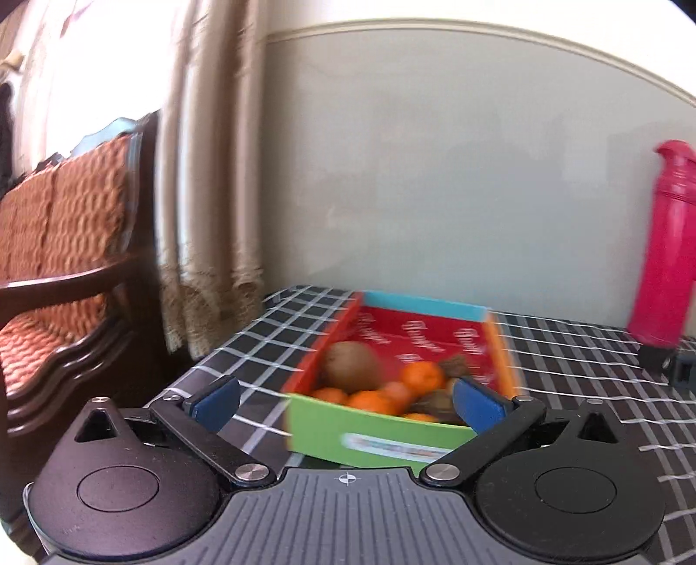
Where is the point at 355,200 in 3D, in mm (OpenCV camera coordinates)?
(13, -186, 587)

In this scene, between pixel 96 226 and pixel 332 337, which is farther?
pixel 96 226

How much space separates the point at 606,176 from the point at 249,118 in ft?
2.210

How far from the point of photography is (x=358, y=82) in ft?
1.679

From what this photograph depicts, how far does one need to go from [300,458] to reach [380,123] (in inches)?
21.47

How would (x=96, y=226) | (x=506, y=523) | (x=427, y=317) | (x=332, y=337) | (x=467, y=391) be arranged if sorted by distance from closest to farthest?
1. (x=506, y=523)
2. (x=467, y=391)
3. (x=332, y=337)
4. (x=427, y=317)
5. (x=96, y=226)

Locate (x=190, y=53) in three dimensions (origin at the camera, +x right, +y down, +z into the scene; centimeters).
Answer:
(-28.6, -45.0, 41.0)

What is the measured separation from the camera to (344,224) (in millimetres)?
606

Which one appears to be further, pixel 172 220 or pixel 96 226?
pixel 96 226

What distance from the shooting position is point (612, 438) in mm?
61

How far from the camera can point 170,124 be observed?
45.5 centimetres

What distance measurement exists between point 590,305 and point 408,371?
1.562ft

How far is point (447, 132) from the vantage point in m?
0.502

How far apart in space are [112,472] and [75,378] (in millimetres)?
622

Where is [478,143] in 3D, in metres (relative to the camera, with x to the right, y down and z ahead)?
(0.230, -0.277, 0.493)

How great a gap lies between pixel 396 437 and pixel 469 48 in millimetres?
631

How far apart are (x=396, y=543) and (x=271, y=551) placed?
2.0 cm

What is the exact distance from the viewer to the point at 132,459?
0.182 feet

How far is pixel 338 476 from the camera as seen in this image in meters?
0.061

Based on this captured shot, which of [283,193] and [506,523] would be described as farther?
[283,193]

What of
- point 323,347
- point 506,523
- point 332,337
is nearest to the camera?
point 506,523

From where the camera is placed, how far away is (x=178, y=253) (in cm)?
53.2

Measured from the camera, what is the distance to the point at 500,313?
0.533 meters
